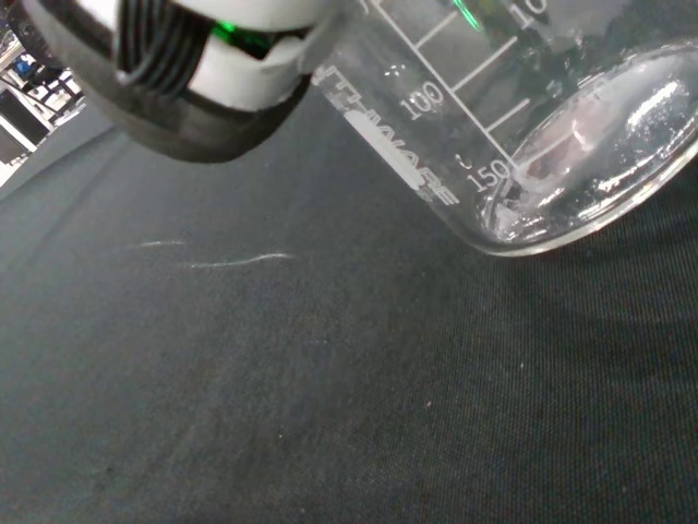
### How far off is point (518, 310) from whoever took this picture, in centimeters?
Looks like 14.2 cm.

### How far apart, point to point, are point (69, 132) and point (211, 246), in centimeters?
Somewhere around 49.0 cm.

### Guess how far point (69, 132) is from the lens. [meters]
The depth is 0.679 m.

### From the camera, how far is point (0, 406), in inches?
I'd say 10.7 in.

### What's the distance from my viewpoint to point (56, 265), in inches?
Somewhere near 14.5 in.

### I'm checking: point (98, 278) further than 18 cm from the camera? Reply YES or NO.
YES

